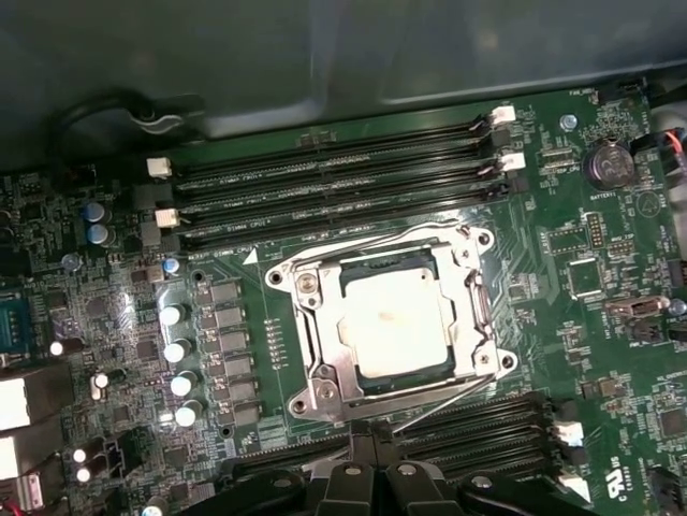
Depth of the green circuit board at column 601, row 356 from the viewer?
19.5 centimetres
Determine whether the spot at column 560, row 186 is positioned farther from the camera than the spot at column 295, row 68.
Yes
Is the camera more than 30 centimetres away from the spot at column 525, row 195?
No
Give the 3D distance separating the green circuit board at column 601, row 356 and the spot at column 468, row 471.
8.1 centimetres
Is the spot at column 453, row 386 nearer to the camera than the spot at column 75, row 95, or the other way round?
The spot at column 75, row 95
